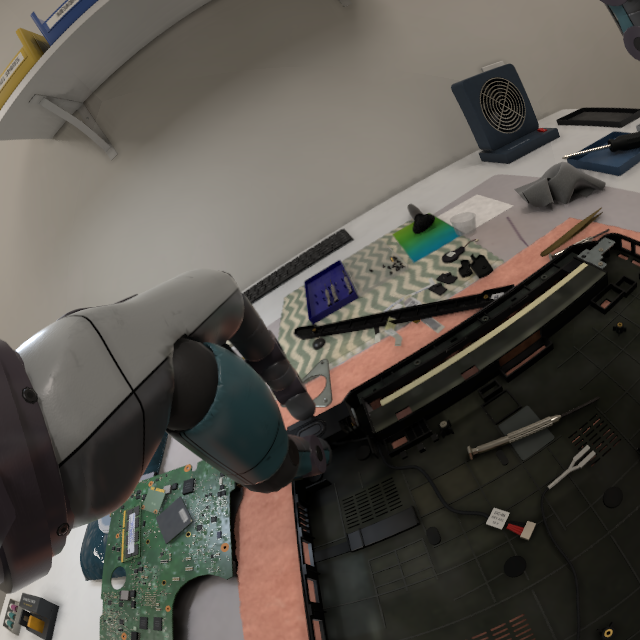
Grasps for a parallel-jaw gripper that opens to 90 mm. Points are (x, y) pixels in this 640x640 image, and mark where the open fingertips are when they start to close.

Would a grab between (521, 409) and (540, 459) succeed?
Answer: Yes

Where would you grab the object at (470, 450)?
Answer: [[529, 412], [546, 447]]

